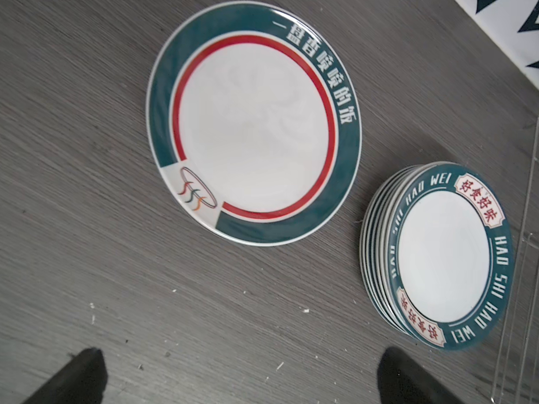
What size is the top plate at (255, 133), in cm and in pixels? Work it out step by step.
Physical span ~ 19.9 cm
Opposite edges: (237, 2), (270, 245)
Apparent span = sqrt((270 - 237)**2 + (245 - 2)**2) = 245 px
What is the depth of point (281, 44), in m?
0.279
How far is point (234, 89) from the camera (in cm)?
27.1
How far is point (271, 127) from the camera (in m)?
0.282
